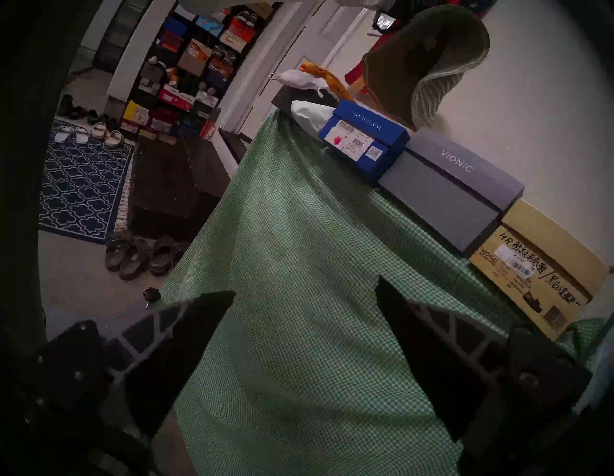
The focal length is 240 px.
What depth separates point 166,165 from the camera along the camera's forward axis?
1.456 m

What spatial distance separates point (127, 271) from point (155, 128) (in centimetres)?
151.8

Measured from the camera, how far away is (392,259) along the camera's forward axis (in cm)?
38.3

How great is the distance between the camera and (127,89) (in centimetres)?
163.3

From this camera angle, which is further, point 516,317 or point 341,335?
point 341,335

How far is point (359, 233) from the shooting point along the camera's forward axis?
0.440 m

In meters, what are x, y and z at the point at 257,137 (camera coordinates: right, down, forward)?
(-0.135, -0.281, 0.676)

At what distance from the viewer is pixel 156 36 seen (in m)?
1.405

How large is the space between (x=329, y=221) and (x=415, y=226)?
0.175 m

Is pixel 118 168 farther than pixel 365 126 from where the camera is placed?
Yes

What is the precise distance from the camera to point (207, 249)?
2.242 ft

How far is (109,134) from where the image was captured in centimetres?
160.7

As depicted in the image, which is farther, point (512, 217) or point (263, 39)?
point (263, 39)

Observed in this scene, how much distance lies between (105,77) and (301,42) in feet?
10.259

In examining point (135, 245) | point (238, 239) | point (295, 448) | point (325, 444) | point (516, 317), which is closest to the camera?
point (516, 317)

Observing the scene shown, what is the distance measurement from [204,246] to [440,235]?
0.626m

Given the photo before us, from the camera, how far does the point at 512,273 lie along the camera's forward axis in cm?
23.7

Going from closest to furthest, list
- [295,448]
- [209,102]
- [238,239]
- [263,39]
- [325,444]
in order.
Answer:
1. [325,444]
2. [295,448]
3. [238,239]
4. [263,39]
5. [209,102]

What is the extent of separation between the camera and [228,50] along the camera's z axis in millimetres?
1719

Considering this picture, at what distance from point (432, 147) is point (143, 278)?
45.35 inches

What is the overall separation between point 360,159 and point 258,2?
82.73 inches

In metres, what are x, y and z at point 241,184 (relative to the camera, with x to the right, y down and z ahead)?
(-0.179, -0.139, 0.666)

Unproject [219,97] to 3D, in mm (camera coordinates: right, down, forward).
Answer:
(-742, -1200, 1948)
